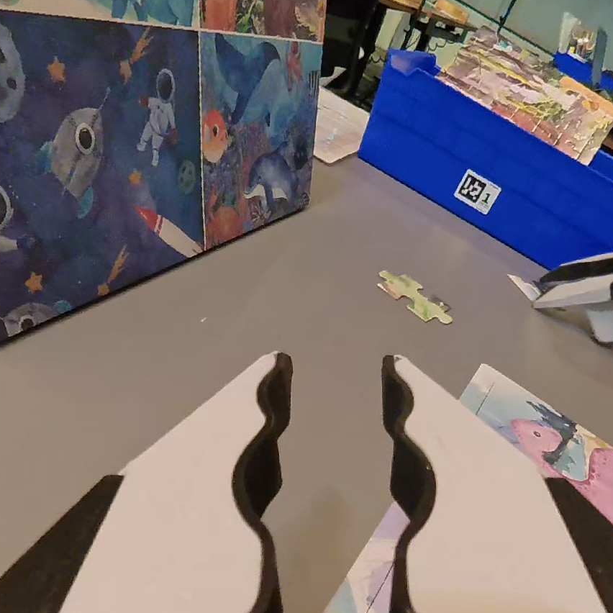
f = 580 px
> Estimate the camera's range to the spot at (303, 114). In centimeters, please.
44.3 centimeters.
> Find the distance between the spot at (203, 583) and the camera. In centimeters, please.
7.1 centimeters.
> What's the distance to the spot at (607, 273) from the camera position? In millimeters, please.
532 millimeters.
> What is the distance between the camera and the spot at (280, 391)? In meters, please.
0.117 meters.
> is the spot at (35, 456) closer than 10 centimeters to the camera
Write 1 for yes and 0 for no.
0
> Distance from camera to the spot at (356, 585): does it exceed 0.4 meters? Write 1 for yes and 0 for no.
0
